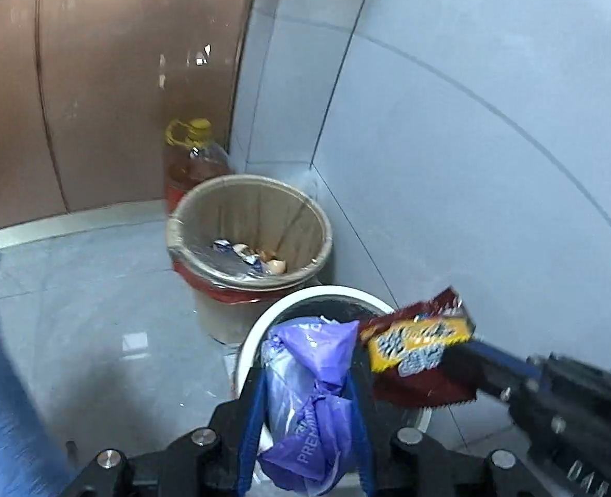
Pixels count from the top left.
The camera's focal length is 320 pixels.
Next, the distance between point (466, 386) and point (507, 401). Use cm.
3 cm

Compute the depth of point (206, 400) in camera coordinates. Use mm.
553 mm

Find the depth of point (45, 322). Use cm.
56 cm

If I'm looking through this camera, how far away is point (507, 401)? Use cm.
10 cm

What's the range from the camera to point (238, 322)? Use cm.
57 cm

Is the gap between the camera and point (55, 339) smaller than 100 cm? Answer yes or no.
yes

